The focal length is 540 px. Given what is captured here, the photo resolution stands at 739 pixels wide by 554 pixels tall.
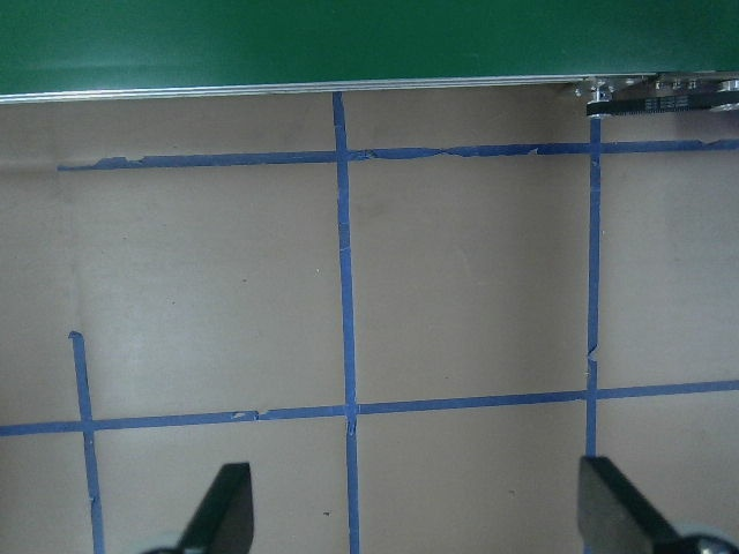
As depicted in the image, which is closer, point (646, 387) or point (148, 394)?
point (148, 394)

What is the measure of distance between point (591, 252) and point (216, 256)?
13.91 inches

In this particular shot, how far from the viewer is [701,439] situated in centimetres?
54.7

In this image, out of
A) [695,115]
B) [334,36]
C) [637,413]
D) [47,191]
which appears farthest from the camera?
[637,413]

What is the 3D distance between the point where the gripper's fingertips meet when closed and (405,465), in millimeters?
389

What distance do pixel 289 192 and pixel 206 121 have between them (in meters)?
0.09

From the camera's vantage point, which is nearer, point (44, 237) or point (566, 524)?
point (44, 237)

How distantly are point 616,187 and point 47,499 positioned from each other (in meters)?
0.61

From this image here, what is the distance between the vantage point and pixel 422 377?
51.8 cm

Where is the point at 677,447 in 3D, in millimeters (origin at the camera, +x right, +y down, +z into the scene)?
(311, 174, 546)

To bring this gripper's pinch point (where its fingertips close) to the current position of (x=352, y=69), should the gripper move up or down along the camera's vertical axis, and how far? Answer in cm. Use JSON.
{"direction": "up", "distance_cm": 21.6}

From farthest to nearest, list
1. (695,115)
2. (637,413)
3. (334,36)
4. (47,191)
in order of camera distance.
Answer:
(637,413) → (695,115) → (47,191) → (334,36)

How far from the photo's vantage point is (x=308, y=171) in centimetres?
48.7

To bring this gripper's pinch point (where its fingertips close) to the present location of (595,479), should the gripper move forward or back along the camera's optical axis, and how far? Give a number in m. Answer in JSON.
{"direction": "back", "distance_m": 0.026}

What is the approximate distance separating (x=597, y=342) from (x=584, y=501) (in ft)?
1.37

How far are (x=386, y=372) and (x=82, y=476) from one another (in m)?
0.30

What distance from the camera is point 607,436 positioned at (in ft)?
1.77

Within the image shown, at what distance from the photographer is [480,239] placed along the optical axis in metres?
0.51

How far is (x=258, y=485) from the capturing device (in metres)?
0.52

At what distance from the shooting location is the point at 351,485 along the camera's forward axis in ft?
1.72

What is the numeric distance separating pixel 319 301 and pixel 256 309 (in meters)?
0.06

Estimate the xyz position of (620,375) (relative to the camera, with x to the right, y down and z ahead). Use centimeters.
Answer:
(24.6, 9.8, 53.2)

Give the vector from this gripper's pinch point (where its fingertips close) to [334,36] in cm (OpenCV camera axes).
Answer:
(-4.0, -24.0, 24.6)

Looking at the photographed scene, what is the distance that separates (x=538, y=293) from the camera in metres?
0.52

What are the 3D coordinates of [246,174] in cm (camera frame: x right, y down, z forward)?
(-11.3, -9.2, 48.3)

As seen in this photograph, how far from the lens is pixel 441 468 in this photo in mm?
530

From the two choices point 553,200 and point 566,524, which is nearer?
point 553,200
